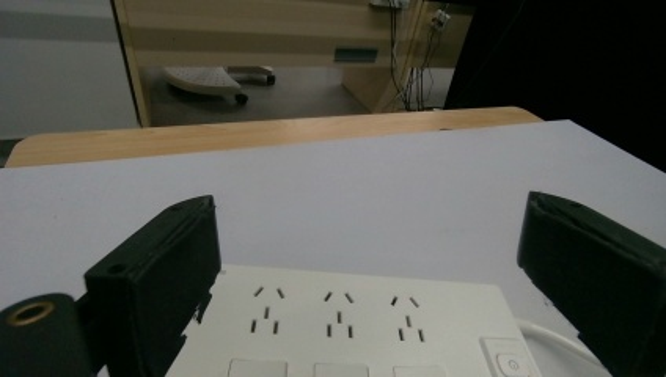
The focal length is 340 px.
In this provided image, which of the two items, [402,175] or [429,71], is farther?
[429,71]

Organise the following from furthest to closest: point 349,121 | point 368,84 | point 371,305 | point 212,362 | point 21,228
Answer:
point 368,84 → point 349,121 → point 21,228 → point 371,305 → point 212,362

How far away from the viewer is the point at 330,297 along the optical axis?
21.9 cm

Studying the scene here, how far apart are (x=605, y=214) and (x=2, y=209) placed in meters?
0.58

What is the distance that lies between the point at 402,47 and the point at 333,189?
1401 millimetres

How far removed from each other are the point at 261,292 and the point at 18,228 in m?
0.20

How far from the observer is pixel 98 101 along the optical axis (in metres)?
1.19

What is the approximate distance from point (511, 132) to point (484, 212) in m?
0.24

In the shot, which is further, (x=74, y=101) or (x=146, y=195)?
(x=74, y=101)

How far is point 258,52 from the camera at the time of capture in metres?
1.36

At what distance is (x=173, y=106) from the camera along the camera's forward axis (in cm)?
162.8

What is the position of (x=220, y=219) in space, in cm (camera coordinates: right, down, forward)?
(-9.7, 2.6, 29.2)

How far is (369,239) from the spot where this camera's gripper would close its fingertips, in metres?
0.19

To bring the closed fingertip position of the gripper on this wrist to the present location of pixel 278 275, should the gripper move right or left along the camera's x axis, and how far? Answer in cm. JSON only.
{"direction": "left", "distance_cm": 4.6}

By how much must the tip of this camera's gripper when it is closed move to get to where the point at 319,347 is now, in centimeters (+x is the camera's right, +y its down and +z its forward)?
(-1.7, 8.3, 7.9)

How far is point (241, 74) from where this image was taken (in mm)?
1959

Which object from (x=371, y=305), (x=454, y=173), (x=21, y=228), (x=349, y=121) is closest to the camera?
(x=371, y=305)

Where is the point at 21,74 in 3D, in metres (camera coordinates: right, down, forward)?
(-0.989, -0.362, 1.074)

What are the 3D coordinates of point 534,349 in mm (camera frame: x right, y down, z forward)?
(143, 114, 240)

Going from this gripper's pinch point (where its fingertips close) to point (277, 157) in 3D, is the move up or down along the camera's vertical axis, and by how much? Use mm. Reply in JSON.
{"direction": "up", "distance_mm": 42}

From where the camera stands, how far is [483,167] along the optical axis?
432 mm

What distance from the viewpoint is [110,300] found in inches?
2.31

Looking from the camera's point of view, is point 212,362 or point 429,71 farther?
point 429,71

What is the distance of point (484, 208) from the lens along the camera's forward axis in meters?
0.36

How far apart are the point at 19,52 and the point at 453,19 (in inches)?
64.20

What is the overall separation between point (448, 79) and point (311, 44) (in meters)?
0.77

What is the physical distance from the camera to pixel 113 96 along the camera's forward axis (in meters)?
1.20
